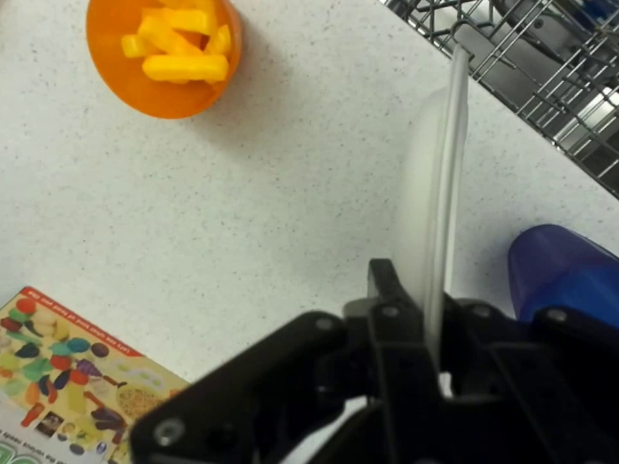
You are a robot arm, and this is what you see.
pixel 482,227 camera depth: 35.6 centimetres
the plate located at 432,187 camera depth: 14.8 centimetres
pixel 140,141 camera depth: 34.9 centimetres
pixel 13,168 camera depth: 36.8 centimetres
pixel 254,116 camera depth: 33.4 centimetres
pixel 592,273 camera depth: 27.5 centimetres
